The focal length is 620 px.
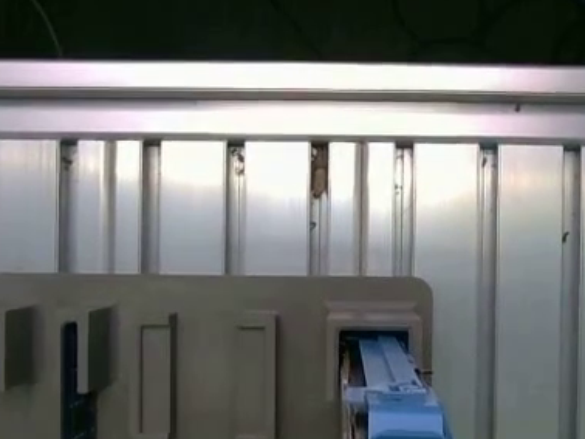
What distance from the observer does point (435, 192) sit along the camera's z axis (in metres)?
0.286

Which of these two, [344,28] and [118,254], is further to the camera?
[344,28]

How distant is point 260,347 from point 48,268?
0.360 feet

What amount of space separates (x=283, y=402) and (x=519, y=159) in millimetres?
157

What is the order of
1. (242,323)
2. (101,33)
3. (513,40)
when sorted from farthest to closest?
1. (101,33)
2. (513,40)
3. (242,323)

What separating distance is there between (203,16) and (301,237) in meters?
0.947

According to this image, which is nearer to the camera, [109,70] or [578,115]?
[578,115]

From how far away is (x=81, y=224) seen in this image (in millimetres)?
302

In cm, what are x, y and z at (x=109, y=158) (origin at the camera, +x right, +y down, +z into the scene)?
(-8.7, -2.9, 30.4)

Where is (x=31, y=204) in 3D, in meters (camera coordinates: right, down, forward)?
(-0.123, -0.007, 0.305)

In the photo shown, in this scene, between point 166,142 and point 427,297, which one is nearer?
point 427,297

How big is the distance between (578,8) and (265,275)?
1.027 metres

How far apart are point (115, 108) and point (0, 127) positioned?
56 mm

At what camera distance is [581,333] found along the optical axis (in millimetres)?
276

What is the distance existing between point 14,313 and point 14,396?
0.146ft

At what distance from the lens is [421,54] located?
1.099 metres

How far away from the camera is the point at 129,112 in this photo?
0.990 ft

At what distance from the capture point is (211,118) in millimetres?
298

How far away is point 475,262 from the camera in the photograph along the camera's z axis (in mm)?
283

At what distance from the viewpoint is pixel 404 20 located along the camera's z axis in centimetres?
110.4

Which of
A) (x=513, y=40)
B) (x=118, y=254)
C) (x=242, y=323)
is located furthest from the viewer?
(x=513, y=40)

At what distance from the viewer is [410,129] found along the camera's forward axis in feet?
0.944

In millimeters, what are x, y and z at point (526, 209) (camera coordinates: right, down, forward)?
(111, -5, 281)
